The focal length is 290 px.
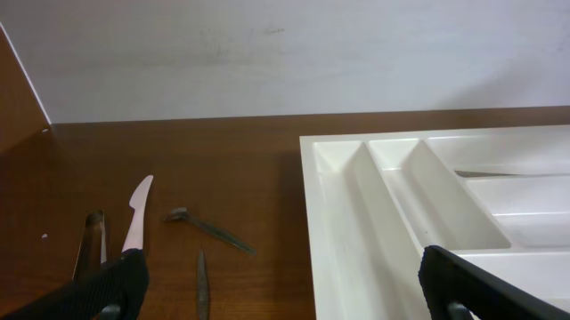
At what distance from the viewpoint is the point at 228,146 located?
0.51m

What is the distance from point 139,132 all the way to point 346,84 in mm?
424

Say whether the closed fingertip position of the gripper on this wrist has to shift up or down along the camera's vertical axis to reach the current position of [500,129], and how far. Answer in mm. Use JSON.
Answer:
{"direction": "up", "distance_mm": 80}

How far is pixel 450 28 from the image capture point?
51.4 cm

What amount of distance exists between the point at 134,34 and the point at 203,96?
163 millimetres

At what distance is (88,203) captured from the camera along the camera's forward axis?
0.39 meters

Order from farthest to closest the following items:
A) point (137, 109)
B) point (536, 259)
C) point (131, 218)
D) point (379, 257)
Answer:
point (137, 109)
point (131, 218)
point (379, 257)
point (536, 259)

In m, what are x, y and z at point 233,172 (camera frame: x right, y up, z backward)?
(-0.080, -0.018, -0.439)

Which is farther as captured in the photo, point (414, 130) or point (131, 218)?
point (414, 130)

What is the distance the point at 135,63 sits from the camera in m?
0.55

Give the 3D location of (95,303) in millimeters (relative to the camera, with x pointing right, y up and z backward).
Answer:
(-47, -35, -70)

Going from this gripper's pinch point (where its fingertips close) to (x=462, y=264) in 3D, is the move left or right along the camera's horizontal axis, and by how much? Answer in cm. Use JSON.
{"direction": "right", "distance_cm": 4.8}

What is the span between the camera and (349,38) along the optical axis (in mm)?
527

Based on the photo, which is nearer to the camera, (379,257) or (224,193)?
(379,257)

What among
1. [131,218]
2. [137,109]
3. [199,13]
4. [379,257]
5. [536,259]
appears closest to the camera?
[536,259]

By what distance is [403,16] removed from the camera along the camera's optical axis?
0.51 meters

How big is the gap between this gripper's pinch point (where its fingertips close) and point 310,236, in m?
0.16

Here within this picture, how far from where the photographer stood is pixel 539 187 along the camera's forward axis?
0.33 meters

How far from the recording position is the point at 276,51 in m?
0.54

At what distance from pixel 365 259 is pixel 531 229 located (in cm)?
19.1

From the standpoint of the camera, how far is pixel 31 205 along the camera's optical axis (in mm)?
394

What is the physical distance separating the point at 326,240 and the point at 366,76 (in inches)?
16.19

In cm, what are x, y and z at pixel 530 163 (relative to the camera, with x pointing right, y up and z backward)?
(36.2, -0.3, -42.4)

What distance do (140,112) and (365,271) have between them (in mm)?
544

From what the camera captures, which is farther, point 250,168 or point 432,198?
point 250,168

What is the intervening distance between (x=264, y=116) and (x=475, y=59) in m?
0.42

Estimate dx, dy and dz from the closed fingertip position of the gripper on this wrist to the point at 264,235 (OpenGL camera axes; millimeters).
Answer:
(-24, -51, -235)
